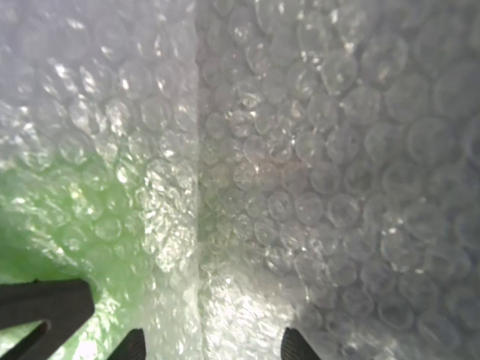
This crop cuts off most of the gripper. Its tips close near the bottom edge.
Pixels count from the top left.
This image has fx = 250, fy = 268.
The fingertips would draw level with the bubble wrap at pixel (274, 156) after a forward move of 2 cm.
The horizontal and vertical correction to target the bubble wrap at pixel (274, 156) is 2 cm to the right and 6 cm up.
